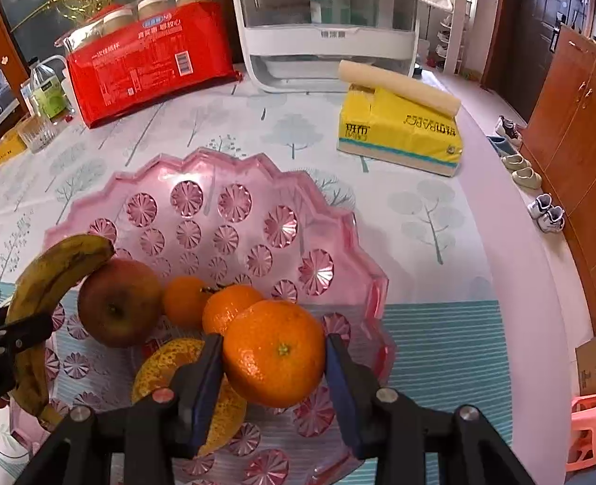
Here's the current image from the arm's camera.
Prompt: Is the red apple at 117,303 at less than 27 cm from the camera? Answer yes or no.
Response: yes

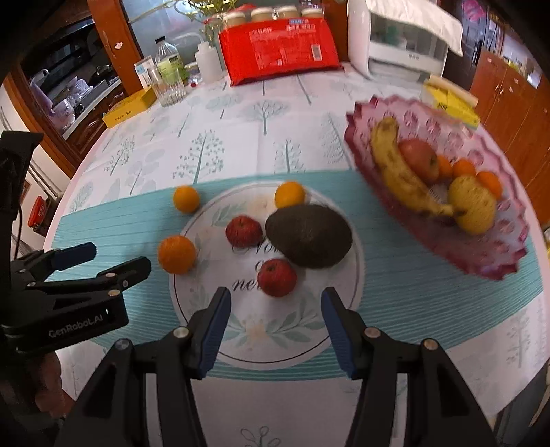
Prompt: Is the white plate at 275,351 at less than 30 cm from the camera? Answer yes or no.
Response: yes

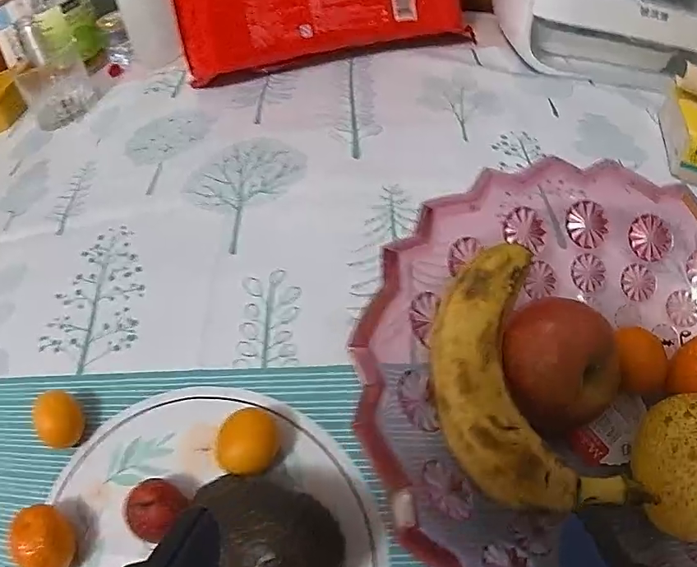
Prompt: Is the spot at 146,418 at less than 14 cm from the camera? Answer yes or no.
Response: no

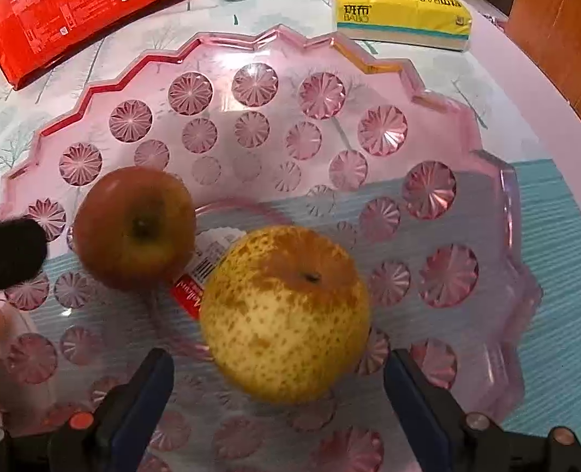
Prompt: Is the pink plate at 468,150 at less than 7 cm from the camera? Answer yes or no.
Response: no

